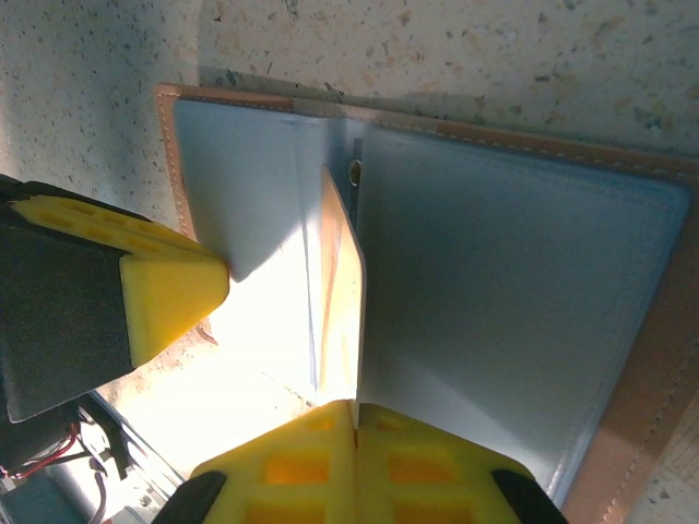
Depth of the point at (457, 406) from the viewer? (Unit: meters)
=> The camera is 0.114 meters from the point at (457, 406).
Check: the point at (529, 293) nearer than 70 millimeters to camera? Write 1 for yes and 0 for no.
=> 0
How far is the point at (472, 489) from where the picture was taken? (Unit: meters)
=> Depth: 0.058 meters.
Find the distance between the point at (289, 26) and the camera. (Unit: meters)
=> 0.109 meters, roughly.
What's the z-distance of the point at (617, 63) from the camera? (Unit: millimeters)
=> The point at (617, 63) sits about 71 millimeters away.
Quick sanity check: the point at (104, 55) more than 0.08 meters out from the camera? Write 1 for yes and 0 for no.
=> 1
